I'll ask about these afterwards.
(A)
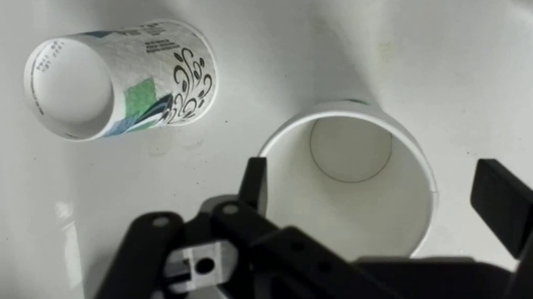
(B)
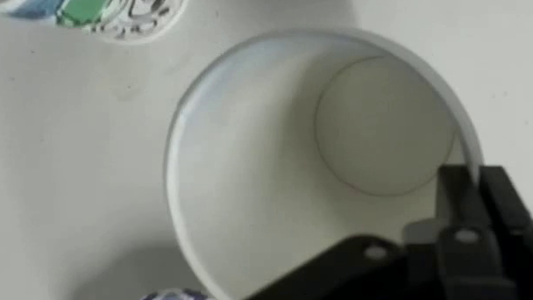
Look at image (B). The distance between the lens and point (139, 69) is 0.40m.
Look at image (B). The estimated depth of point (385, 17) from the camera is 0.35m.
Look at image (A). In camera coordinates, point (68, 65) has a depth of 0.23m.
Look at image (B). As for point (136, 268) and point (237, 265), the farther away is point (136, 268).
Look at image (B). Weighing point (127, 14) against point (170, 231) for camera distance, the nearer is point (127, 14).
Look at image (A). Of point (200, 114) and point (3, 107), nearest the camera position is point (200, 114).
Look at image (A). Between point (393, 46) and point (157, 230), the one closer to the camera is point (157, 230).
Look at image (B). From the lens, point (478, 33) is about 0.33m away.
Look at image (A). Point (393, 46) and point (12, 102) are 0.35m apart.
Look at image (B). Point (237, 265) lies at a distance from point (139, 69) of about 0.21m.
